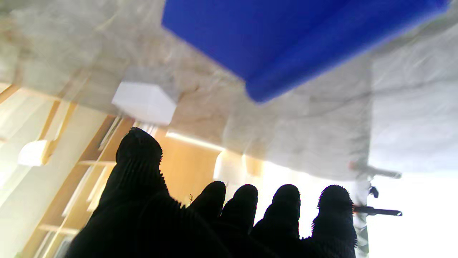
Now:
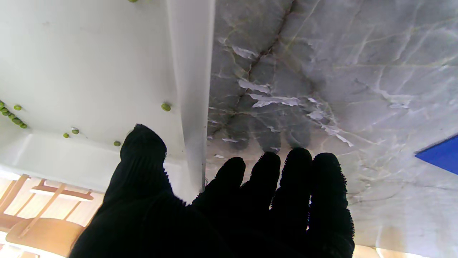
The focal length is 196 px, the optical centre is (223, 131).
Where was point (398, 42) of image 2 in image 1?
out of view
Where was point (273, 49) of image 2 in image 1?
out of view
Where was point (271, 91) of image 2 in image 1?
out of view
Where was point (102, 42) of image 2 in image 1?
out of view
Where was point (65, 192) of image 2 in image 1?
out of view
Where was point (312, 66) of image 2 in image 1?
out of view
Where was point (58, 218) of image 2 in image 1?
out of view
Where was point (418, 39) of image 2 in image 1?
out of view
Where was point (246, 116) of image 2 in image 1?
out of view
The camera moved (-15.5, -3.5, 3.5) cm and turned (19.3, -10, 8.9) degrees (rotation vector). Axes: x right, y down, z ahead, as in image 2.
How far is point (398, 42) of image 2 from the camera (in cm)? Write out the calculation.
In image 1: out of view, so can't triangulate
Depth by eye: about 7.7 cm
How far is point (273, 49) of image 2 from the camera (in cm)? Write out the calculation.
In image 1: out of view, so can't triangulate
Depth by eye: about 8.9 cm
